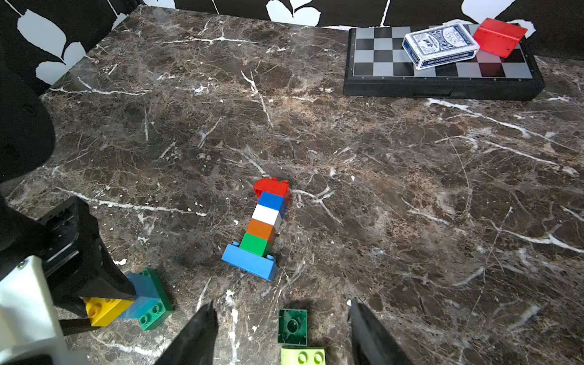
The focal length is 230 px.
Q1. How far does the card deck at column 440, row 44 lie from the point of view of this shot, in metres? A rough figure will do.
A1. Close to 0.38 m.

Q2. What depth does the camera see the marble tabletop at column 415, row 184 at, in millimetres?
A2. I'd estimate 332 mm.

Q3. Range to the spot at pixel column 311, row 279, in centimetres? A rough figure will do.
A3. Looks like 29 cm.

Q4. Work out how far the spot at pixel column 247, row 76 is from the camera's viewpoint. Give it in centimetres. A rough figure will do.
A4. Its depth is about 47 cm.

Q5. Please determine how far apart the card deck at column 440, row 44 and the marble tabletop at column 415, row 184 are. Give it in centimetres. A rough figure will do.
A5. Roughly 23 cm in a straight line.

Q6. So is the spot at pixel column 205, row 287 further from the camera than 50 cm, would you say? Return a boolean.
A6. False

